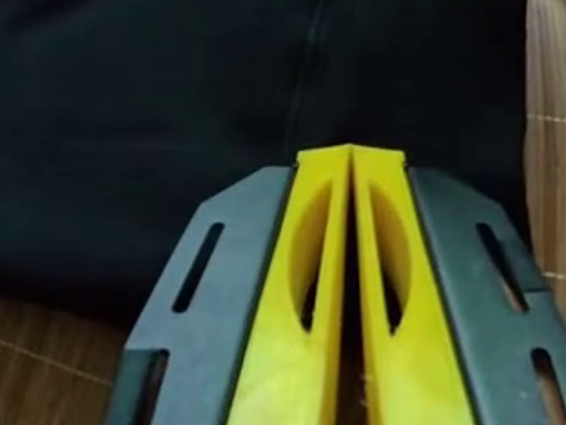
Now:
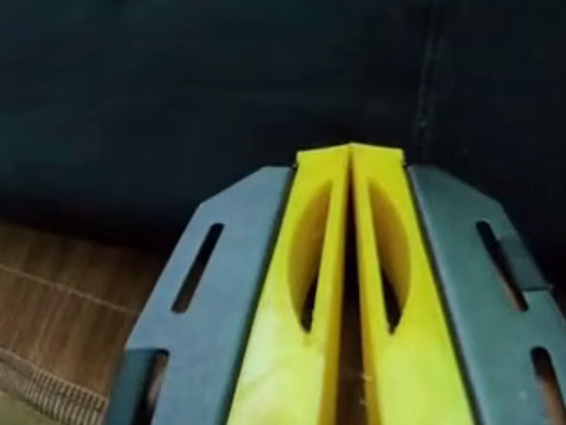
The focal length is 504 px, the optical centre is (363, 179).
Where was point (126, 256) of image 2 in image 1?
[6, 301]
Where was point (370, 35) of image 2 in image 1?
[240, 74]
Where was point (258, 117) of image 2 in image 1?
[127, 163]
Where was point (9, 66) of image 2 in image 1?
out of view
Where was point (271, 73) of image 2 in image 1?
[143, 114]
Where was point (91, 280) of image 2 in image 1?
out of view
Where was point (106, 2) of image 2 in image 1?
[4, 29]
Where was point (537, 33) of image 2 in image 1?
[403, 74]
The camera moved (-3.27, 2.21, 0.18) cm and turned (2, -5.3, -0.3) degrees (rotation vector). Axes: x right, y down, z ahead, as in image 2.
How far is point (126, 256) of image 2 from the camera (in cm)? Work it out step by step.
Same point in image 1: (6, 301)
Lens distortion: too large to triangulate
Depth: about 18.1 cm
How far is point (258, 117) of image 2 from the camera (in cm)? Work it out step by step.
Same point in image 1: (127, 163)
Lens distortion: too large to triangulate
Depth: about 18.2 cm
